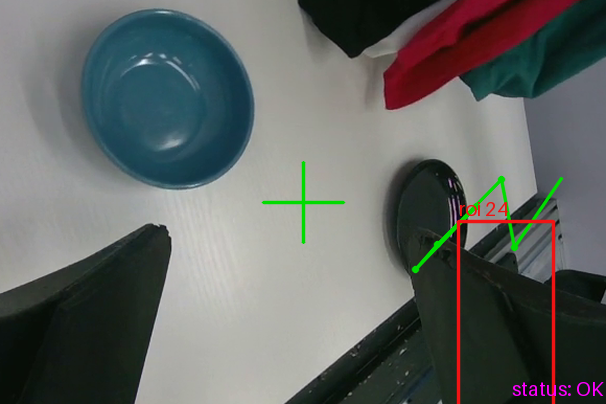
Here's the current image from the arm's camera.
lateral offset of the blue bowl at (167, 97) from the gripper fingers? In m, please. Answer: Left by 0.090 m.
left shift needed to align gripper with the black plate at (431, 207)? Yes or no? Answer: No.
